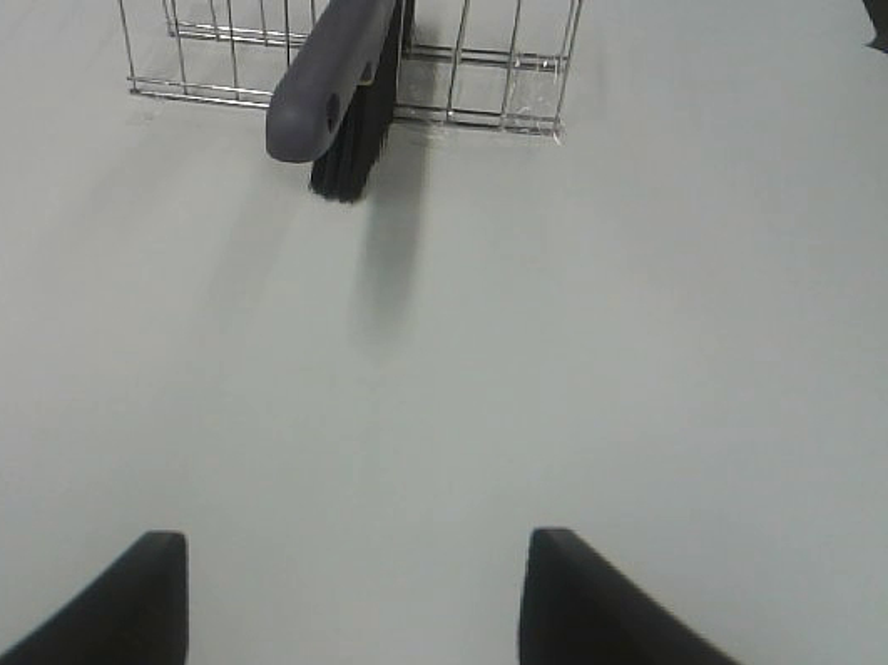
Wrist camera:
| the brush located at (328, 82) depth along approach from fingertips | 11.1 inches. |
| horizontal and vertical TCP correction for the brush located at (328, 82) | 0.2 inches left / 2.4 inches up. |
